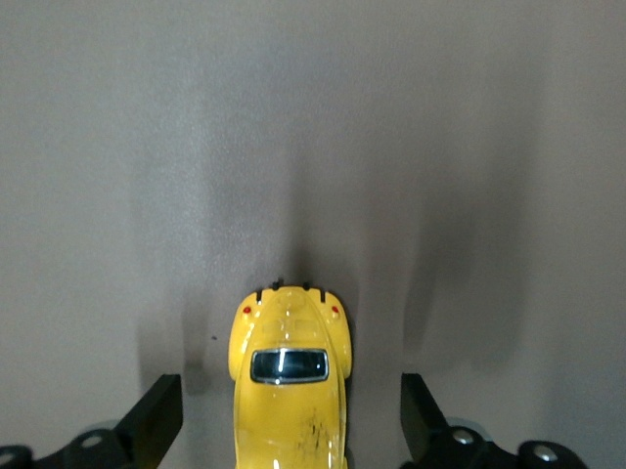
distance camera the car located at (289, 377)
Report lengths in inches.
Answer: 4.8 in
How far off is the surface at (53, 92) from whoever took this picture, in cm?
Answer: 13.9 cm
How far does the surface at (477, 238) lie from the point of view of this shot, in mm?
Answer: 153 mm
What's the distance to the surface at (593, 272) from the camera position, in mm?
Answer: 157 mm
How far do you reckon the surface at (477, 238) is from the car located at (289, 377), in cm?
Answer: 9.2 cm
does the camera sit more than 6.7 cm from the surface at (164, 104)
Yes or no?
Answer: yes
